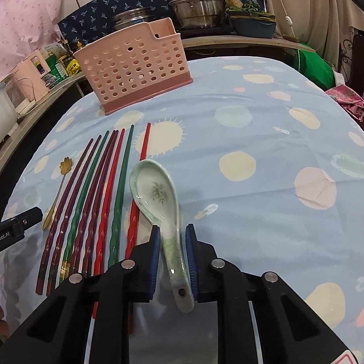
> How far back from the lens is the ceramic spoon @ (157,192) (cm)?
13.9
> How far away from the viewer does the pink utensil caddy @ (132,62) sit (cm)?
23.4
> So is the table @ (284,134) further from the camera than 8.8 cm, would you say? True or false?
true
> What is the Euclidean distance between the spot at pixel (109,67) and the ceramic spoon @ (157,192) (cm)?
24.8
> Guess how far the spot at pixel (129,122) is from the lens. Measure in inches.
9.8
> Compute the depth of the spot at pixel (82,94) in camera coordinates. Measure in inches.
25.0
